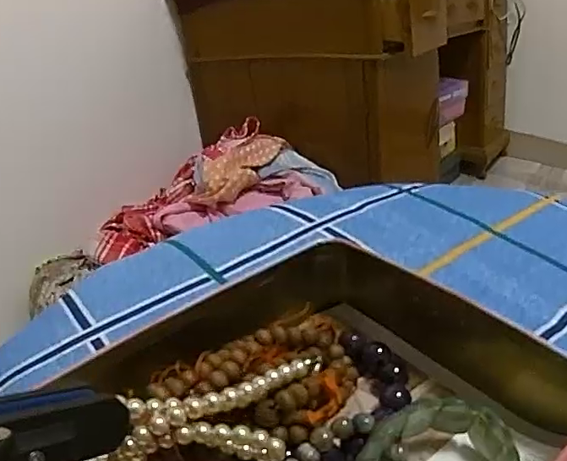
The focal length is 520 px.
Operator: Tell me: the point at (6, 233) or the point at (267, 341), which is nearer the camera?
Robot: The point at (267, 341).
Operator: Which is closest to the camera between the point at (78, 29) and the point at (144, 258)?
Robot: The point at (144, 258).
Operator: What's the z-distance of the point at (144, 22) from the camera?
Robot: Around 1.237 m.
Operator: So is the point at (393, 2) further from the camera than 0.8 m, would you say? (Y/N)
Robot: Y.
Operator: In this picture, how far from the camera is the point at (129, 212)?
Robot: Around 1.265 m.
Operator: Could you tell me how far apart the point at (393, 2) and the point at (144, 258) really are?
Robot: Around 0.906 m.
Operator: Based on this photo, what's the distance between the point at (267, 341) and the point at (6, 233)?
Robot: Around 1.050 m.
